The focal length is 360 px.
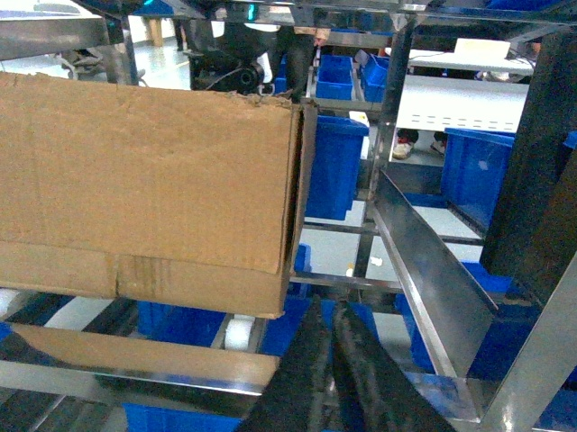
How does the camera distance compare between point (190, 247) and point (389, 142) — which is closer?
point (190, 247)

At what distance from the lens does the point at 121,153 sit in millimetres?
292

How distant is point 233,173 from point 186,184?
0.041 meters

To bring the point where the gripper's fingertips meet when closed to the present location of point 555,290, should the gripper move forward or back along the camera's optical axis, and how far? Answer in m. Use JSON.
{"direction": "forward", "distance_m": 0.108}

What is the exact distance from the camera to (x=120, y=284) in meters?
0.337

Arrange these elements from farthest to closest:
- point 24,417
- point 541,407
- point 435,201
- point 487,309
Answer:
point 435,201, point 24,417, point 487,309, point 541,407

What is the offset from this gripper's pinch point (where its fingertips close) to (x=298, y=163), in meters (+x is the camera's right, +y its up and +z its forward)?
(-0.004, 0.072, 0.200)

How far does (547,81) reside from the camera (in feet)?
1.311

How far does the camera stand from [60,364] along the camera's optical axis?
0.292m

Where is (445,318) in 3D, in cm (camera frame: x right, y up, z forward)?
(16.8, -10.6, 39.6)

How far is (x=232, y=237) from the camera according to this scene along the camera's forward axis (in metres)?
0.307

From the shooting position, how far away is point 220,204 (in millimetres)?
298

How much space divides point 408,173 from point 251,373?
2.535 feet

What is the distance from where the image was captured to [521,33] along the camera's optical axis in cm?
73.7

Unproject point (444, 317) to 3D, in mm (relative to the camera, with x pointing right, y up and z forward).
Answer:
(168, -106, 402)

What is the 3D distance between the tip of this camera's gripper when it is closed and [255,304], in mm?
243

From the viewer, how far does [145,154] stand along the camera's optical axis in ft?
0.952

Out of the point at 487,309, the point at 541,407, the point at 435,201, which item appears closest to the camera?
the point at 541,407

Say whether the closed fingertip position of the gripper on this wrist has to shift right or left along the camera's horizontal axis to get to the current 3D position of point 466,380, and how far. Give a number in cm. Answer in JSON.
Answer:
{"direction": "right", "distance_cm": 13.6}

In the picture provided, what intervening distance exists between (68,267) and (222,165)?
18.2 cm

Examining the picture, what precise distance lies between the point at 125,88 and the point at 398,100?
72.5cm

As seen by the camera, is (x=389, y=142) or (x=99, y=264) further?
(x=389, y=142)

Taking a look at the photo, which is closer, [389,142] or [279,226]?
[279,226]

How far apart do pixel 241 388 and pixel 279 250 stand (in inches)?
4.48

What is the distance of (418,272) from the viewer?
0.507 m

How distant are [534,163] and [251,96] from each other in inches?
14.26

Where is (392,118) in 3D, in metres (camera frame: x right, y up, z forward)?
(0.240, 0.253, 0.871)
